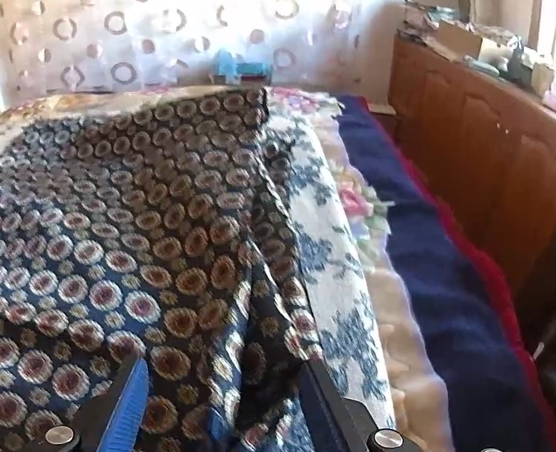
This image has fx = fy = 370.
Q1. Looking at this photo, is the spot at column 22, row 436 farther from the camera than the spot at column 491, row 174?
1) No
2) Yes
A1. 1)

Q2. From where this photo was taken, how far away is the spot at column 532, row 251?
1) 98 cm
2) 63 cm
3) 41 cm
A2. 1)

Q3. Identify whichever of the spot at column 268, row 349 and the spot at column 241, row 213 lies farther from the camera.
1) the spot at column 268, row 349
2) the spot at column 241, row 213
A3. 2)

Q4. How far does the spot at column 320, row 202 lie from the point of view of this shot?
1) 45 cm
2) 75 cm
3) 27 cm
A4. 3)

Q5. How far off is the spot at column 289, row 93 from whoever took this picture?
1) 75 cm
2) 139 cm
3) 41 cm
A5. 2)

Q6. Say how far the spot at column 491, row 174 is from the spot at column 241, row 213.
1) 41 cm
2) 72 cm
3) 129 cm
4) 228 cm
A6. 3)

